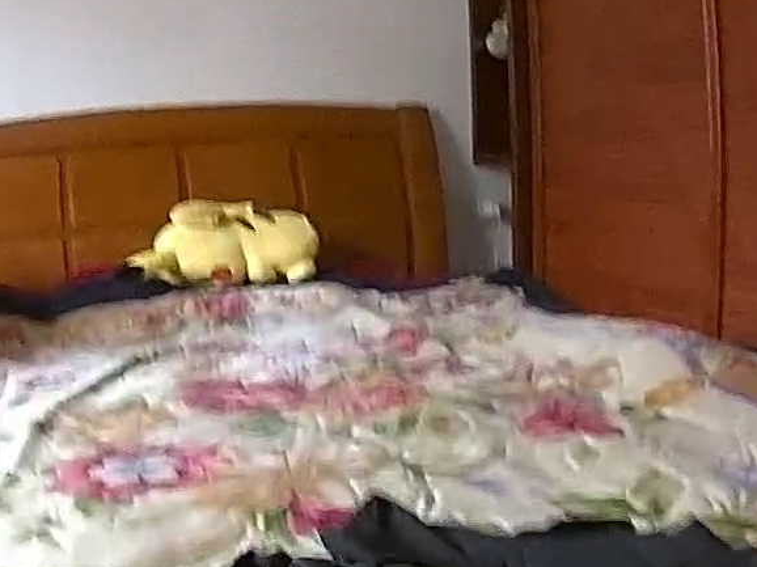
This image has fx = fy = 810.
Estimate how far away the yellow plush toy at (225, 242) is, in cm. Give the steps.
Actual size ≈ 38.7 cm
Edge pixels: (155, 242), (317, 242)
Apparent size = 317 - 155 = 162 px
Depth = focal length * actual size / apparent size = 810 * 38.7 / 162 = 193.5 cm
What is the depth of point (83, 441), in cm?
97.7
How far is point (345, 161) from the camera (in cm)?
217.5
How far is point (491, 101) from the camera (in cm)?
225.7
